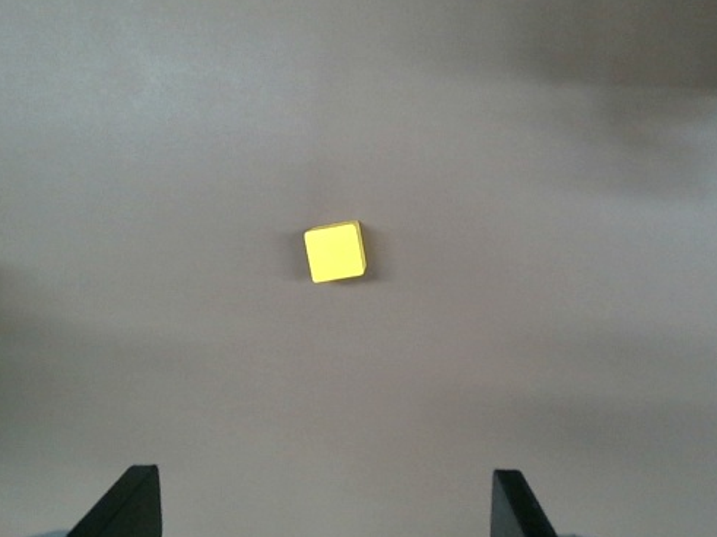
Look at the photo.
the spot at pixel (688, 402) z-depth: 0.58m.
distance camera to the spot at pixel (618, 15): 0.53m.
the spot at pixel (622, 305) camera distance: 0.57m.
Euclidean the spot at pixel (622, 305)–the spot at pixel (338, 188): 0.31m.
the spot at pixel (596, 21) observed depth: 0.53m.
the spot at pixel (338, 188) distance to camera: 0.57m.
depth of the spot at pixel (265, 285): 0.59m.
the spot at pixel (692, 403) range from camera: 0.58m.
